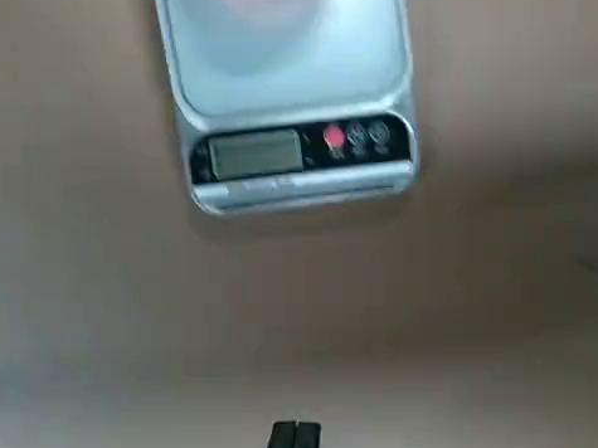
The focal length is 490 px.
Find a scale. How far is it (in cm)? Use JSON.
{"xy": [290, 72], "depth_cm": 29.0}
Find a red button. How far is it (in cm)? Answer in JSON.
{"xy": [335, 137], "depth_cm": 31.2}
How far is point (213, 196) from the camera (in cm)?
30.8
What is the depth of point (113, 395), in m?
0.334
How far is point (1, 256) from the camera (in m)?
0.316
